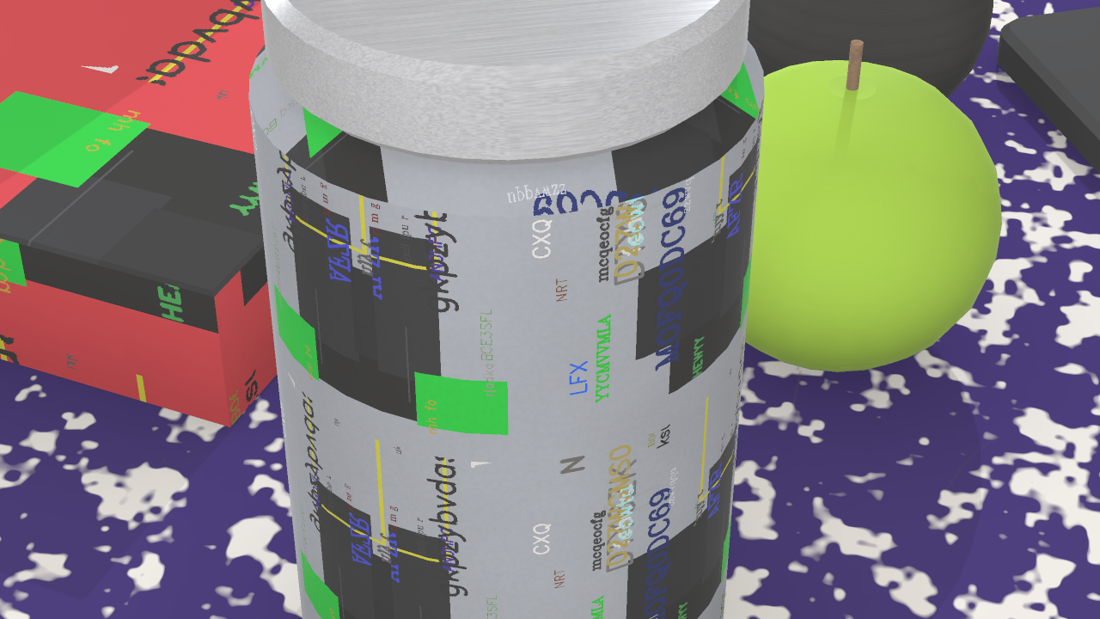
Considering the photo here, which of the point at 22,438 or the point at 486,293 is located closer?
the point at 486,293

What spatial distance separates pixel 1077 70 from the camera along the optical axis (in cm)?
49.7

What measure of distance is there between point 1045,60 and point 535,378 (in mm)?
269

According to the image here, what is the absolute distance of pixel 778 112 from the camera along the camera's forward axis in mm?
390

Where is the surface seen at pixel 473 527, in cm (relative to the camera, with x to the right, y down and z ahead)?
(-1.1, 3.3, 29.4)

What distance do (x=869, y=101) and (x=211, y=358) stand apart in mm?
141

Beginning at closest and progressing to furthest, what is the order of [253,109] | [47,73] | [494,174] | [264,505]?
[494,174]
[253,109]
[264,505]
[47,73]

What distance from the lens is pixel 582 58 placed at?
254mm

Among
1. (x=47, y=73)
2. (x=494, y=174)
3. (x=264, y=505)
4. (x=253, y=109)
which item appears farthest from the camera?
(x=47, y=73)

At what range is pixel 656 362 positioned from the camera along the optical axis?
0.28 meters

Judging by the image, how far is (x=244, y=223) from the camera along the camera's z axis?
1.313 ft

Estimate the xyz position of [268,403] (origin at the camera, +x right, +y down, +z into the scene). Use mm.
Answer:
(-59, 20, 408)

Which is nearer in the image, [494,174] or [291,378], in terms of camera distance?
[494,174]

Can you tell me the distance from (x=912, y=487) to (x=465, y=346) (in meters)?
0.14

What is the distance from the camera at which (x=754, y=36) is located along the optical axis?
0.47 metres

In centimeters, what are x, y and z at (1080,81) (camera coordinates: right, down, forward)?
(13.4, -5.8, 49.3)

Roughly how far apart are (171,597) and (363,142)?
0.13 m

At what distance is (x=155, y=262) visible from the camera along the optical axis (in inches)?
15.31

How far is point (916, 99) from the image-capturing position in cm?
39.1

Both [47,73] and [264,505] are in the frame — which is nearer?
[264,505]

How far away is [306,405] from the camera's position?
0.984ft

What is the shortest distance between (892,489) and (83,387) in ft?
0.56

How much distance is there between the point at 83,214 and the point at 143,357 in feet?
0.10
